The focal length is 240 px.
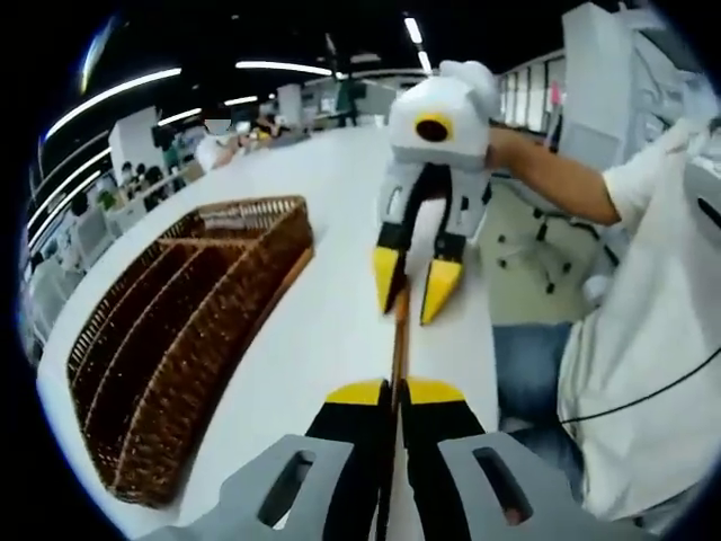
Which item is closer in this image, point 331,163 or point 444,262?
point 444,262

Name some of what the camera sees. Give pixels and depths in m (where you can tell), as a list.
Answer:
- white shirt (665, 337)
- white table (337, 192): 0.392 m
- office chair (544, 234): 1.272 m

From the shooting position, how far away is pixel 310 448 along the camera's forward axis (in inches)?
2.18

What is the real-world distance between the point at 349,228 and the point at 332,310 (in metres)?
0.13

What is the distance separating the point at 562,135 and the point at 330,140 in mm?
2277

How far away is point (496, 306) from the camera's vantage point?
110.3 centimetres

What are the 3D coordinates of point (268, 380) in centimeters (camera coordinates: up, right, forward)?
(-7.1, -8.0, 14.2)

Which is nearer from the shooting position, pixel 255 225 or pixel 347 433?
pixel 347 433

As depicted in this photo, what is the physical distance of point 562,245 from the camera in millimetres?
1471

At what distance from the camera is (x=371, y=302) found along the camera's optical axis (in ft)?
0.64

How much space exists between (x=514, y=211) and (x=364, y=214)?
6.776 feet

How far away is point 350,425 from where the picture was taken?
7.1 centimetres

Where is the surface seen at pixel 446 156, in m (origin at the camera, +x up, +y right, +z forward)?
(0.090, 0.047, 0.155)

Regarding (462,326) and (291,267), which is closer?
(462,326)

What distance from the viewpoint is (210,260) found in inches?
8.11

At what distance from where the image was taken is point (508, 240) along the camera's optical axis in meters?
1.53

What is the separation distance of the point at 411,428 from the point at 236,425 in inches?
4.92

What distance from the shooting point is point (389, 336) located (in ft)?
0.56
